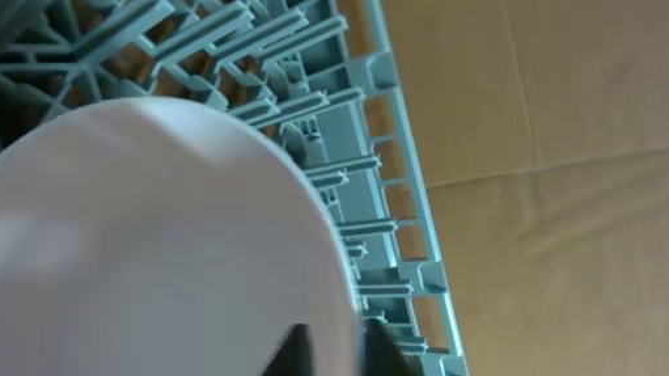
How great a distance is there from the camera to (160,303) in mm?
130

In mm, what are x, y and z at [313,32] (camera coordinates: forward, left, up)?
(335, 16, 121)

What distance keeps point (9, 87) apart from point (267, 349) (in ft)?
0.592

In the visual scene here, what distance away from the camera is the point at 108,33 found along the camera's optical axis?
213 millimetres

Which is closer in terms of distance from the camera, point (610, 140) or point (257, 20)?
point (257, 20)

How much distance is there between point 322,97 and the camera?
10.92 inches

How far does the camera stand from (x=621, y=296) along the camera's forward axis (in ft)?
1.539

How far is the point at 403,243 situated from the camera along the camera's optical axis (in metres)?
0.395

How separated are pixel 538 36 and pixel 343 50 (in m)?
0.229

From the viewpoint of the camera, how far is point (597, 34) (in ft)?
1.423

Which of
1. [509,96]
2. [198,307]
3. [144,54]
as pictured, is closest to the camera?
[198,307]

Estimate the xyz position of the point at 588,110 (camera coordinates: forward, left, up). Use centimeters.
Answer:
(45.1, -26.7, 8.1)

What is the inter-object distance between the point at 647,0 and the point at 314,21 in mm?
316

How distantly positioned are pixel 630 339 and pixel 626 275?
0.250ft

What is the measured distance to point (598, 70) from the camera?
1.441 feet

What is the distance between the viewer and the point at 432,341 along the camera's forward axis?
0.410 meters

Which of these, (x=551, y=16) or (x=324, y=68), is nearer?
(x=324, y=68)

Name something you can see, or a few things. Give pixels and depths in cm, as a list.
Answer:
- whitish-pink bowl (135,270): 13.1 cm
